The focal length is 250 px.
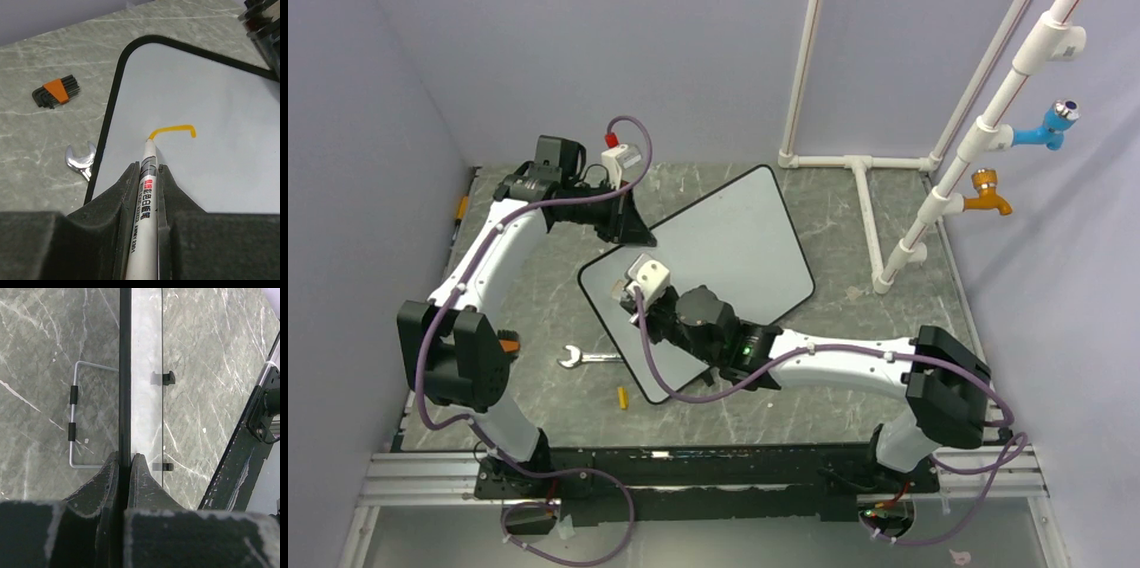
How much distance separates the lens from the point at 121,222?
0.079 m

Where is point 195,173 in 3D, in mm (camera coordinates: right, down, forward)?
(38, 23, 173)

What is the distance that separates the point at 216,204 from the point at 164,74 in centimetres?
9.7

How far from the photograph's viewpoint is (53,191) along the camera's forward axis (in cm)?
35.8

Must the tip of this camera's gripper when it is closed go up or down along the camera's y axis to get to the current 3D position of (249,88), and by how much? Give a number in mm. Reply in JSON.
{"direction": "up", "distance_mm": 49}

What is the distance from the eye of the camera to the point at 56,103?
1.416ft

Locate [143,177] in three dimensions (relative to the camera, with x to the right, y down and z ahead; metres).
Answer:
(0.002, 0.019, 0.129)

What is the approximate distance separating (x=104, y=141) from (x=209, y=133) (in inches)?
2.85

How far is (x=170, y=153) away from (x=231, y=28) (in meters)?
0.520

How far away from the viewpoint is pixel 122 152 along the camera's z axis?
7.11 inches

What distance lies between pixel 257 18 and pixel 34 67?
434 mm

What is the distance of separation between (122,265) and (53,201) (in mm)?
296

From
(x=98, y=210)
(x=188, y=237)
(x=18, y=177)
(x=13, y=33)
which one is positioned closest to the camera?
(x=188, y=237)

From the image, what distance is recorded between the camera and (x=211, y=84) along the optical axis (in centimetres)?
15.3

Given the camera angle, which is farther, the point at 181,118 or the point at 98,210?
the point at 181,118

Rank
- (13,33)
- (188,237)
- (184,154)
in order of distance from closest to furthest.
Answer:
(188,237), (184,154), (13,33)

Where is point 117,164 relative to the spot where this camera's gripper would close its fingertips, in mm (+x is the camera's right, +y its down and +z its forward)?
(-22, -1, 35)

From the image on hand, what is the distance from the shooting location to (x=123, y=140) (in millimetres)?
177

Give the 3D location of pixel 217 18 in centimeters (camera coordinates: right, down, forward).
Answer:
(18.5, -28.8, 58.6)

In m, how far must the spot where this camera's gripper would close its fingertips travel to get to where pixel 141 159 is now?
0.030

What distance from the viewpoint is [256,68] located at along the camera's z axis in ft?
0.482

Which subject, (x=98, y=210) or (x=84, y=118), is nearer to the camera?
(x=98, y=210)

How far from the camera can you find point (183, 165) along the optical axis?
0.567 feet

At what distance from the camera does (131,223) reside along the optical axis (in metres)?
0.098

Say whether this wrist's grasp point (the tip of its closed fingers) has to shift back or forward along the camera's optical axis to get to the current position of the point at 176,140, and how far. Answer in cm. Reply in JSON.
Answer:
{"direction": "forward", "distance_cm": 1.9}

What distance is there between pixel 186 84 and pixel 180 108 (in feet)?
0.051

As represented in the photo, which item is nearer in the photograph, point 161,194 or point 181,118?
point 161,194
